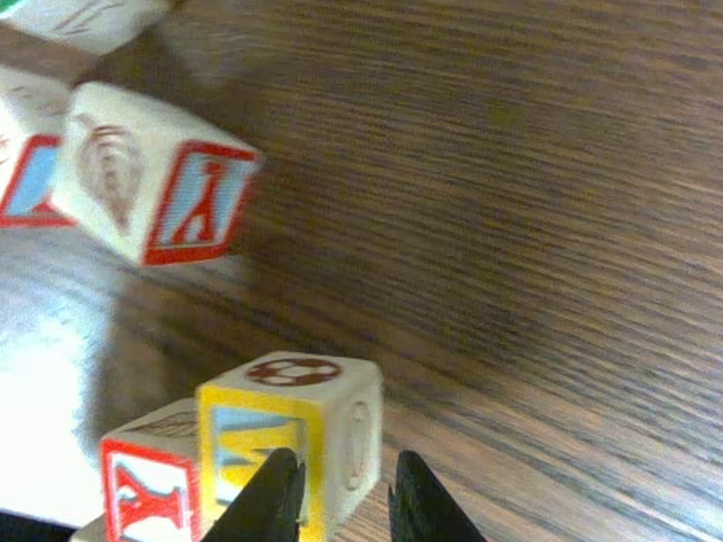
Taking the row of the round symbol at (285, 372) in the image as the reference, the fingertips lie below it.
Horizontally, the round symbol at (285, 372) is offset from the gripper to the left.
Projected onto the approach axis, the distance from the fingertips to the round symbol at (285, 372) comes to 0.027 meters.
